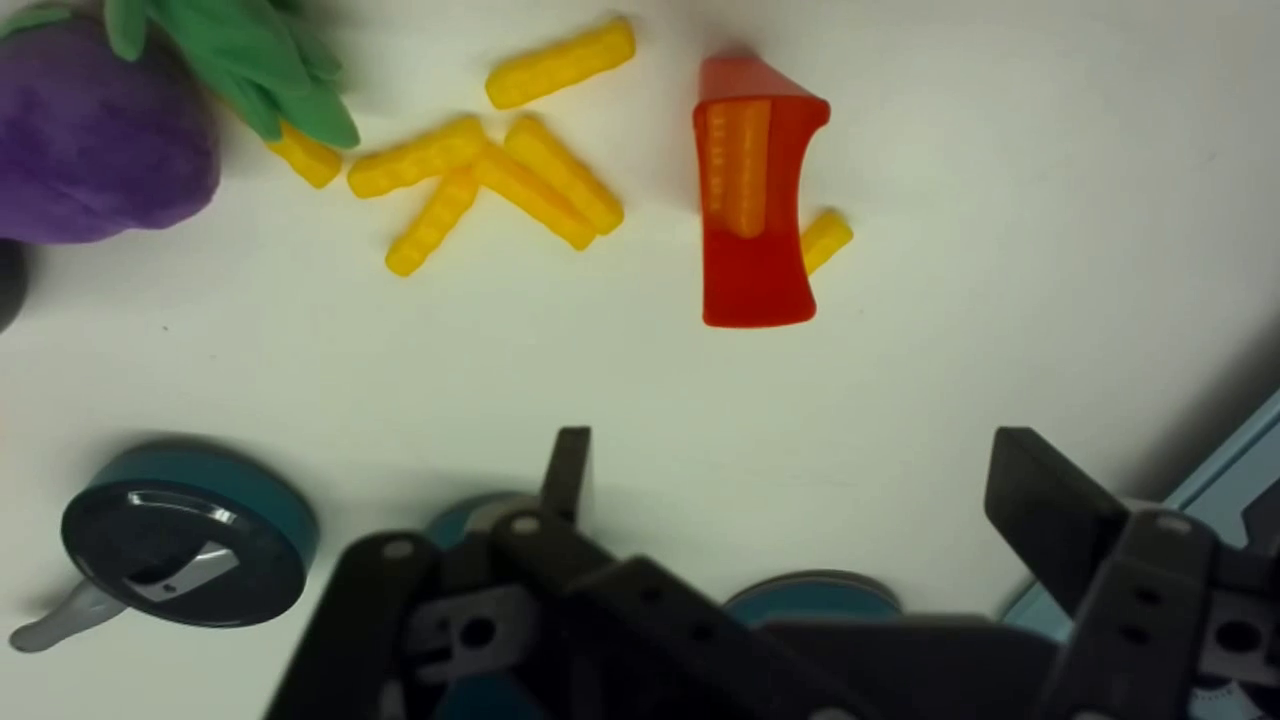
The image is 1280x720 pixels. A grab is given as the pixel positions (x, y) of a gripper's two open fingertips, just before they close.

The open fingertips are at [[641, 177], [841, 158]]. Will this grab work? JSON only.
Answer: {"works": true}

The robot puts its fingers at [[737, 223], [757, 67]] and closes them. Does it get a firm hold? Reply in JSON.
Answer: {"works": false, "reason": "too_narrow"}

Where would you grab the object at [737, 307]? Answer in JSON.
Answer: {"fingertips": [[666, 185], [821, 174]]}

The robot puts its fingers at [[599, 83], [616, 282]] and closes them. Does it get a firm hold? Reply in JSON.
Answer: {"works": false, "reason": "slips"}

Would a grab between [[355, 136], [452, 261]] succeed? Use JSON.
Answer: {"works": true}

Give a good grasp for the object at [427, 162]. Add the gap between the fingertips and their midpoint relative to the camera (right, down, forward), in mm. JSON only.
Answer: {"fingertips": [[401, 91], [447, 289]], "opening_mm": 81, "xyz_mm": [-84, -63, 281]}

